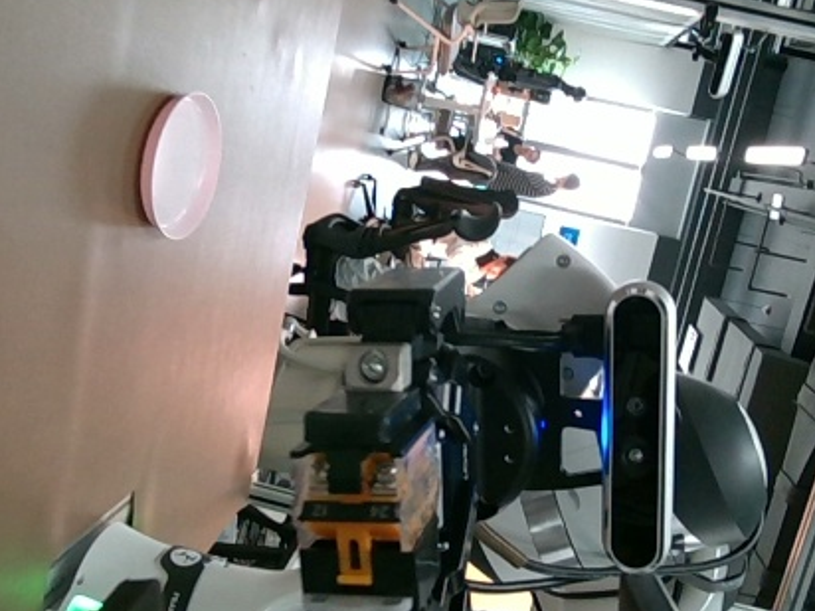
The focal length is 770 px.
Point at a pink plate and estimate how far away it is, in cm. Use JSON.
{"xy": [186, 137], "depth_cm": 95.6}
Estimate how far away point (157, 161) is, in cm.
89.3
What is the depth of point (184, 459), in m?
1.235
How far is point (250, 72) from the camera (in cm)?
113.7
